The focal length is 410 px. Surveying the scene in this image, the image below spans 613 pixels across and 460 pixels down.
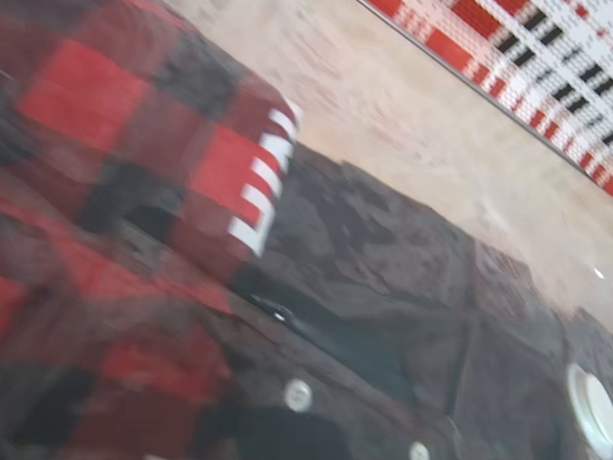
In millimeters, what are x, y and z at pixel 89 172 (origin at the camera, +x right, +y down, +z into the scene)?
(-96, -24, 178)

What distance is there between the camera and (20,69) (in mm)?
179

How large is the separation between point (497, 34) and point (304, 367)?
47.0 centimetres

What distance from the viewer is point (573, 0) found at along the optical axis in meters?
0.47

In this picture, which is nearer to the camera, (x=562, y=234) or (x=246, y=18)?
(x=246, y=18)

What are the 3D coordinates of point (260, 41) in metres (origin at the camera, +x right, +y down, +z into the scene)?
(-0.034, -0.129, 0.307)

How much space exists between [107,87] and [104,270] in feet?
0.29

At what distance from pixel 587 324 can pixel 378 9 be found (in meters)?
0.35

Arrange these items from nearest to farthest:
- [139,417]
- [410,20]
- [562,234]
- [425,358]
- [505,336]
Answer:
[139,417] < [425,358] < [505,336] < [562,234] < [410,20]

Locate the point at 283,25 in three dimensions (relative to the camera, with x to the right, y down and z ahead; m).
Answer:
(-0.019, -0.151, 0.334)

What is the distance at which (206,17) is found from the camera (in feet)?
0.93

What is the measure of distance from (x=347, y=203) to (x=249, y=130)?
0.07 metres

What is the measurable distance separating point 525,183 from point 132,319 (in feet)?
1.37

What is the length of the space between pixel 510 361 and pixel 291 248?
180mm

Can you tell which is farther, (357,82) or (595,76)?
(595,76)

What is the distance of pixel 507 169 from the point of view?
0.44 meters

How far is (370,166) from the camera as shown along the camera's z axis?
1.016 ft

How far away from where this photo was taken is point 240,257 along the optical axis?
0.20 meters

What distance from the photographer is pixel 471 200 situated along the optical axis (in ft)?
1.21

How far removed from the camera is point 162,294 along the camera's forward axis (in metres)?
0.18

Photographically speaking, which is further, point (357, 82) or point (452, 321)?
point (357, 82)

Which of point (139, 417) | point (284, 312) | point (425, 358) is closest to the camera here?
point (139, 417)

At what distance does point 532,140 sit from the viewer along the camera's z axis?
1.668 feet
